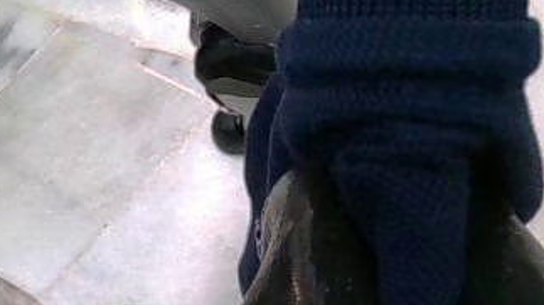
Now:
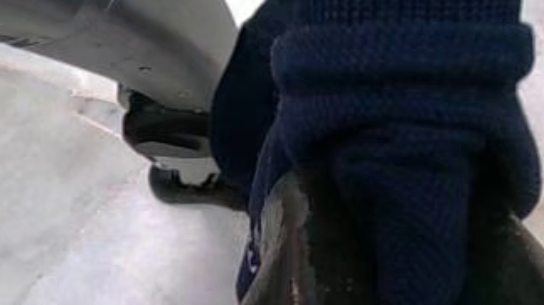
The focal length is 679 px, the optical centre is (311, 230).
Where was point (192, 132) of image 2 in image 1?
[265, 67]
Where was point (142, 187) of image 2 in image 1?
[205, 138]
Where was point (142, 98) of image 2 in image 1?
[216, 31]
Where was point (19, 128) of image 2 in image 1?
[84, 80]
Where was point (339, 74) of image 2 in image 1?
on the gripper
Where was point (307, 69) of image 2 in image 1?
on the gripper
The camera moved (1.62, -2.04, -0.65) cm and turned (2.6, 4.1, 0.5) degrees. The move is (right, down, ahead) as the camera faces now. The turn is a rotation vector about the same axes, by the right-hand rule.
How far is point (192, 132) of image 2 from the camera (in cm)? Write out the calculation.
Same point in image 1: (265, 67)
Lens distortion: small
Without the rotation = (265, 67) rotated by (-2.6, -4.1, -0.5) degrees = (215, 99)
Shift in y = 99 - 132 = -33 px
Pixels from centre = 99 - 230 = -131 px
Depth = (focal length × move down - pixels from centre × move ahead) / shift = (679 × (-2.04) - (-131) × (-0.65)) / (-33) = (-1385.16 - 85.15) / (-33) = -1470.31 / (-33) = 44.6 cm
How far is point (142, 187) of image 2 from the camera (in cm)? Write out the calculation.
Same point in image 1: (205, 138)
Lens distortion: small
Without the rotation = (205, 138) rotated by (-2.6, -4.1, -0.5) degrees = (155, 169)
Shift in y = 169 - 187 = -18 px
Pixels from centre = 169 - 230 = -61 px
Depth = (focal length × move down - pixels from centre × move ahead) / shift = (679 × (-2.04) - (-61) × (-0.65)) / (-18) = (-1385.16 - 39.65) / (-18) = -1424.81 / (-18) = 79.2 cm
